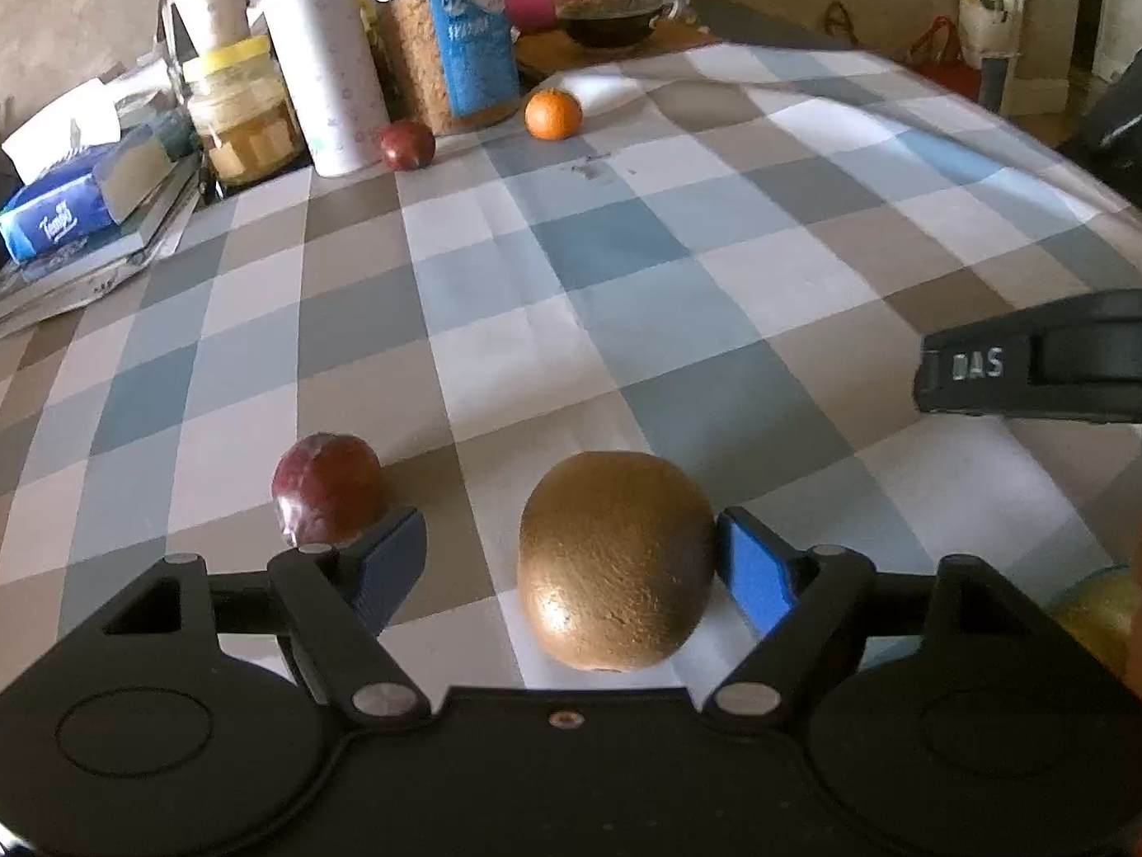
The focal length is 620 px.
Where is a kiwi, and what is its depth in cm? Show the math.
Location: (616, 534)
Edge pixels: (519, 558), (713, 563)
Size in the image = sqrt((713 - 519)^2 + (563 - 558)^2) = 194 px
Physical size ≈ 4.5 cm
Distance = focal length * physical size / size in the image = 620 * 4.5 / 194 = 14.4 cm
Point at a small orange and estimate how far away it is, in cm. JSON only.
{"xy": [552, 117], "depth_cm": 38.2}
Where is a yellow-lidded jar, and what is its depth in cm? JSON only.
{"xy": [241, 110], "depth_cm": 39.3}
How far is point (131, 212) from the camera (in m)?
0.411
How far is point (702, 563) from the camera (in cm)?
13.4
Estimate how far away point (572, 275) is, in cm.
28.4
